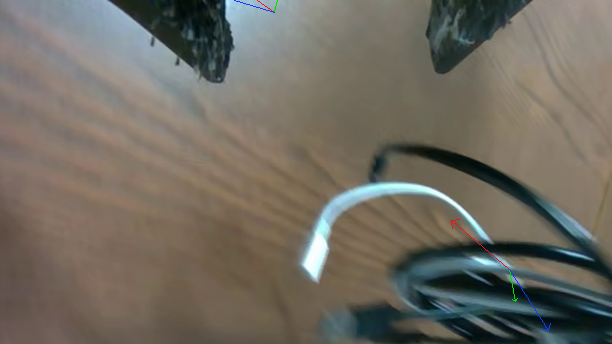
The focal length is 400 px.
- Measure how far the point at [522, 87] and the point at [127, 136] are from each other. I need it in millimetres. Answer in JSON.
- {"estimate_mm": 438}
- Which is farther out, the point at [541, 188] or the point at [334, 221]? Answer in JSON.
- {"estimate": "point at [541, 188]"}
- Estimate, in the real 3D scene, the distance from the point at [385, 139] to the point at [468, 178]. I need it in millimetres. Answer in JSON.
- {"estimate_mm": 141}
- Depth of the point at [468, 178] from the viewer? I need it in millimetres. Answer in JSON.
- {"estimate_mm": 415}
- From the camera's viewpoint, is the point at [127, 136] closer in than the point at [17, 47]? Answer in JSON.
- {"estimate": false}
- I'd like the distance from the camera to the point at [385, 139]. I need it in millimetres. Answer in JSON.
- {"estimate_mm": 332}
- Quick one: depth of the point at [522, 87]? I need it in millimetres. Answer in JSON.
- {"estimate_mm": 461}
